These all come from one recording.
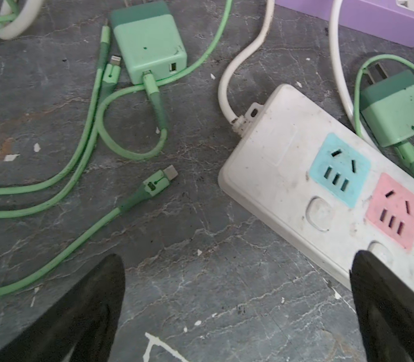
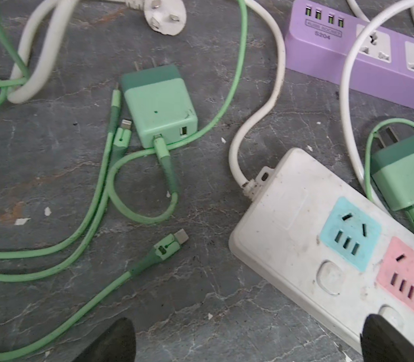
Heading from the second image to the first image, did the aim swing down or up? Down.
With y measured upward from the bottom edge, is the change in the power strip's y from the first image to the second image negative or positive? Negative.
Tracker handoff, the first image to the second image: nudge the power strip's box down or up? Down.
